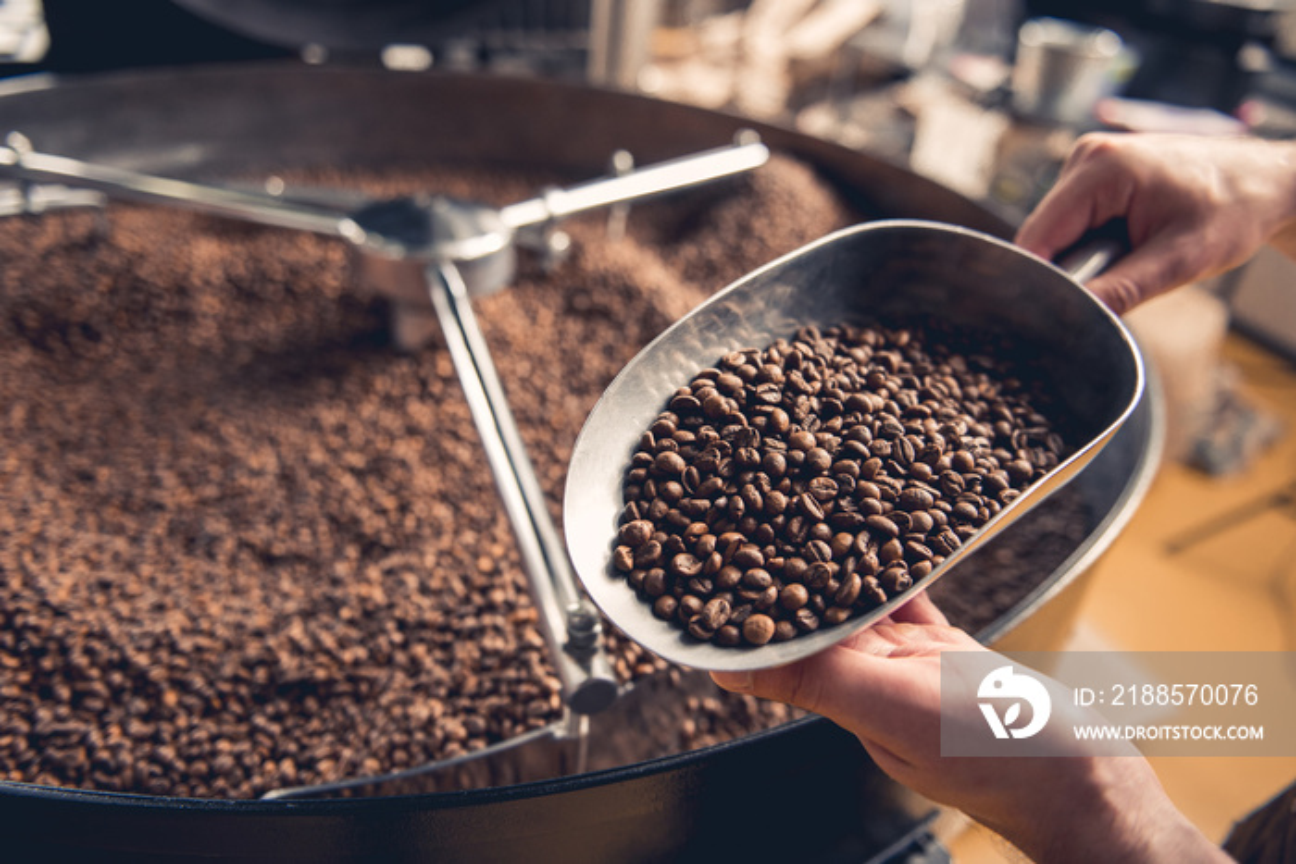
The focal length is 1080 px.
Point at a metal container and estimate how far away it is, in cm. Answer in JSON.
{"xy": [1063, 69], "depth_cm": 118.5}
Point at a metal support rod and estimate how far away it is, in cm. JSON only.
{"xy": [524, 506], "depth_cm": 61.1}
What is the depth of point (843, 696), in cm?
47.0
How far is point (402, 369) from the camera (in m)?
0.884
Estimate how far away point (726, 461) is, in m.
0.548
